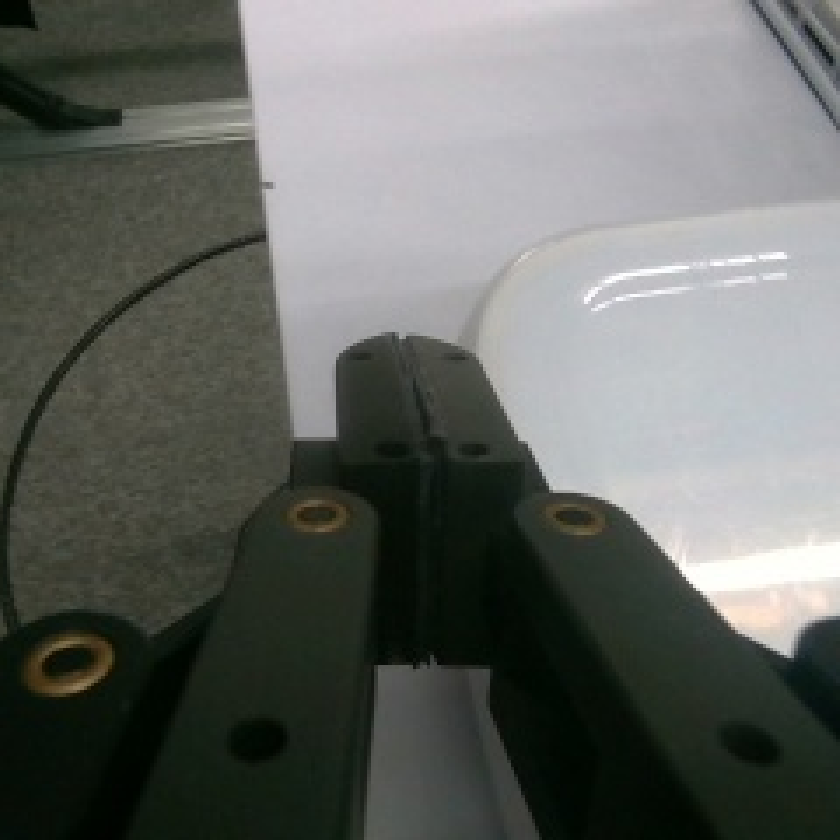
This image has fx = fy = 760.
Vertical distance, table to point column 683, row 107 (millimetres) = 0
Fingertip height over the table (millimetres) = 49
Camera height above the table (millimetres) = 146
